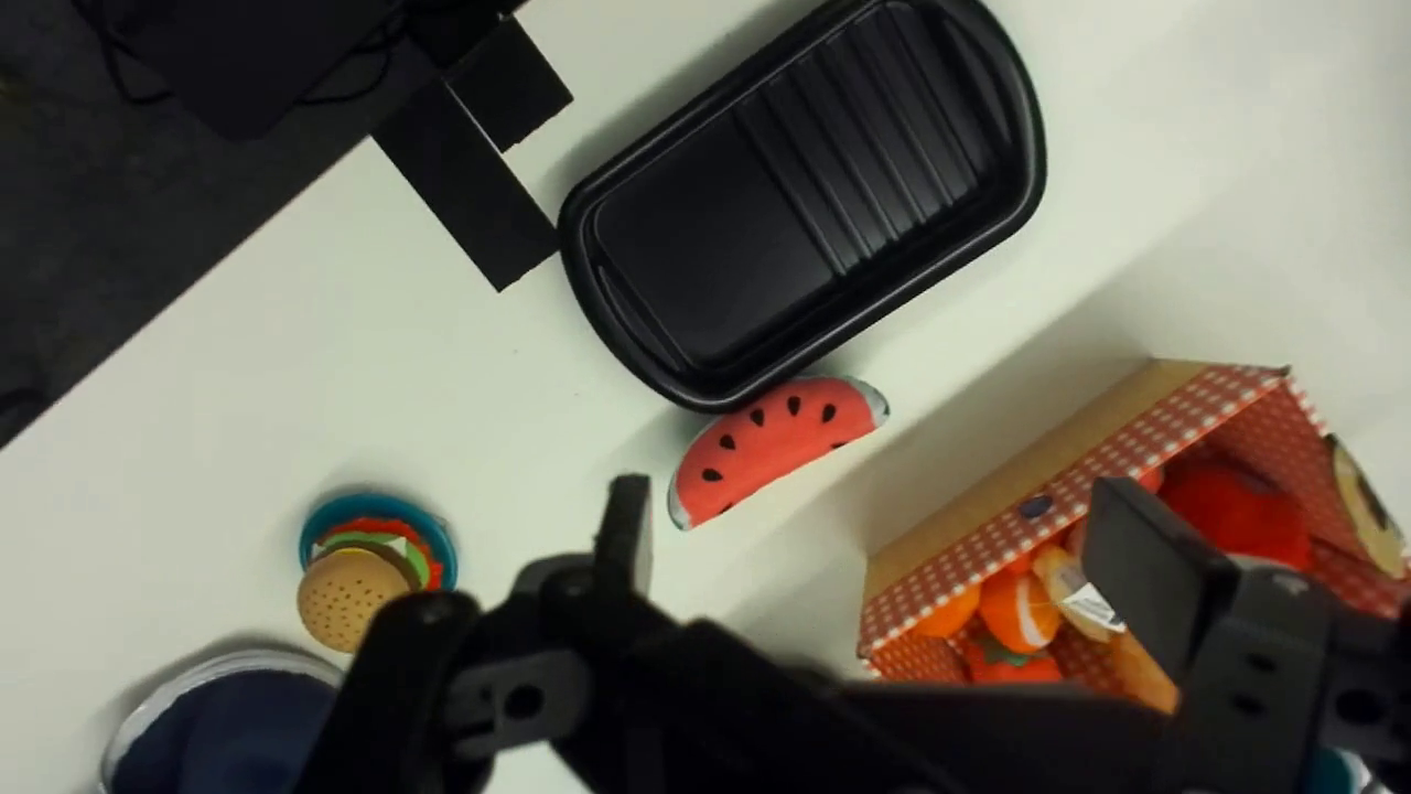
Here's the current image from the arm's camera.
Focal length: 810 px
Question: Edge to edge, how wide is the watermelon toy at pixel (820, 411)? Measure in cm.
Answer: approx. 4.3 centimetres

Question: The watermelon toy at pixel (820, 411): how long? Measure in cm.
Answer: approx. 12.6 centimetres

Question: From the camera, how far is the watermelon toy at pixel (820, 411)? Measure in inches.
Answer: approx. 17.5 inches

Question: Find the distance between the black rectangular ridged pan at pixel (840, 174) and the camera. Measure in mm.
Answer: approx. 444 millimetres

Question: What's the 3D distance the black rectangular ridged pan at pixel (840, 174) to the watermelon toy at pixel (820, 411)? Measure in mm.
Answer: approx. 131 millimetres

